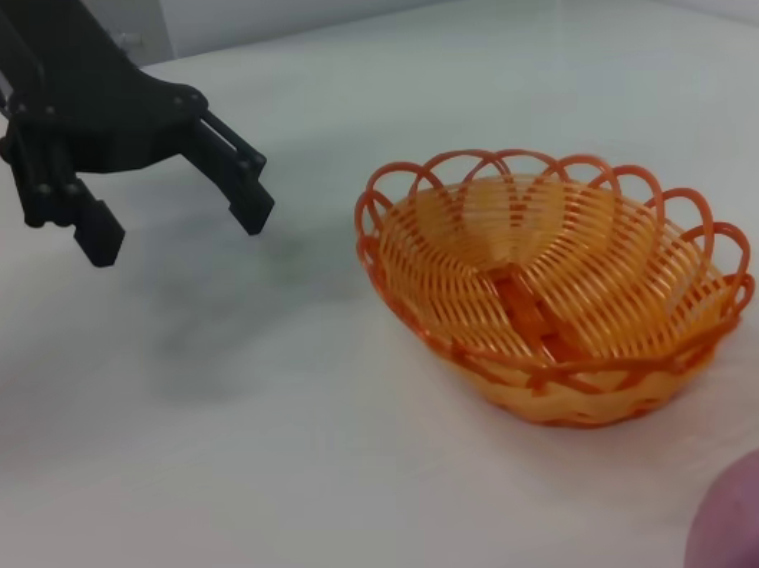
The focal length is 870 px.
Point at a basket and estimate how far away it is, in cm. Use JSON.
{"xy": [554, 278], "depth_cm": 34.8}
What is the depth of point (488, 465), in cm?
27.2
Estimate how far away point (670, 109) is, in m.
0.52
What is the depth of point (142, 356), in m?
0.35
